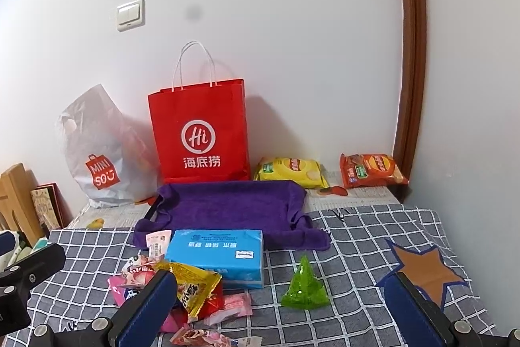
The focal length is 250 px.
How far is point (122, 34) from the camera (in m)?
0.456
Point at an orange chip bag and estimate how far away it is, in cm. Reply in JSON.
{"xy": [360, 169], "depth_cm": 65.1}
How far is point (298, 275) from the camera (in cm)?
33.9
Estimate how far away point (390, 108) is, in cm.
65.5
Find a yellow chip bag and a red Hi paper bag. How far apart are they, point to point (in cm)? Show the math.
Yellow chip bag: at (305, 173), depth ≈ 63.4 cm
Red Hi paper bag: at (199, 126), depth ≈ 52.0 cm
Difference across the image ≈ 26.9 cm
Depth difference = 63.4 − 52.0 = 11.4 cm
Total distance = √(difference across the image² + depth difference²) = √(26.9² + 11.4²) = 29.2 cm
